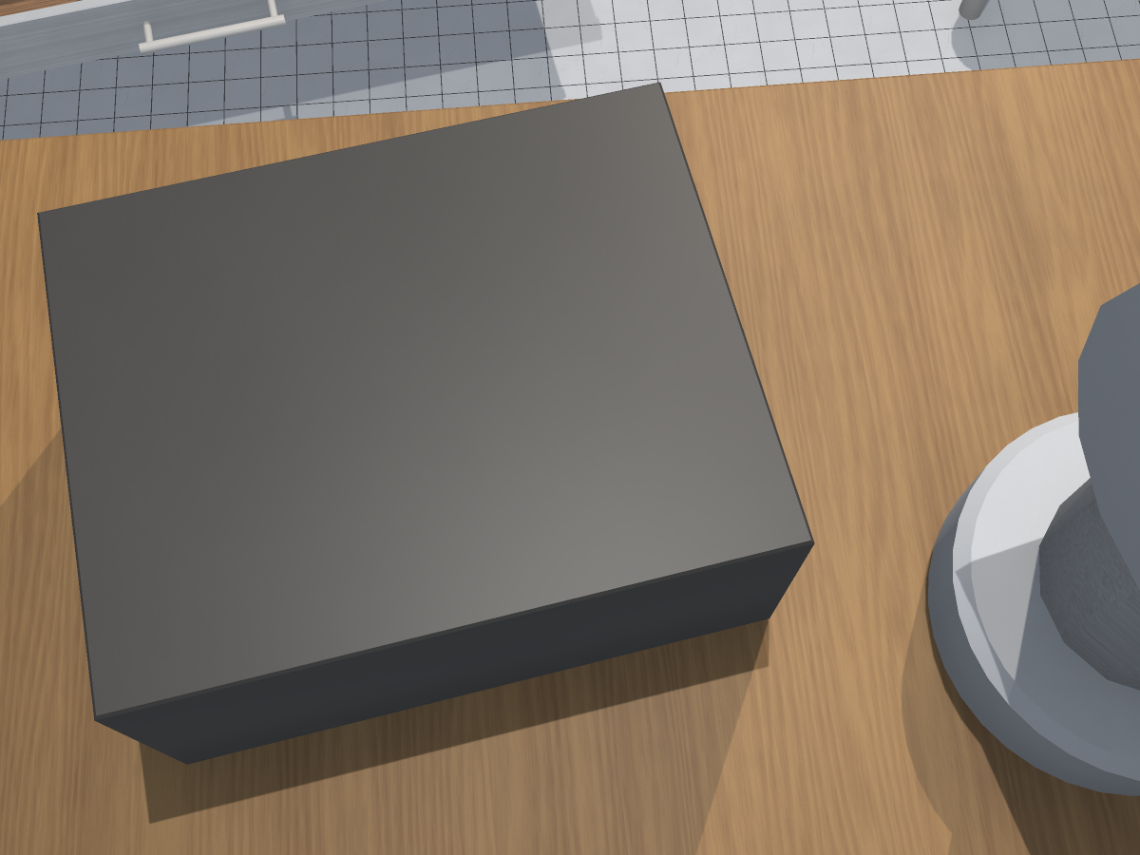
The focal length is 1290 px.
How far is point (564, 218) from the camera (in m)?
0.349
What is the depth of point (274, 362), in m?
0.333
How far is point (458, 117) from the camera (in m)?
0.456
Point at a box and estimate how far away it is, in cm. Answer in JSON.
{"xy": [407, 426], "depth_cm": 32.6}
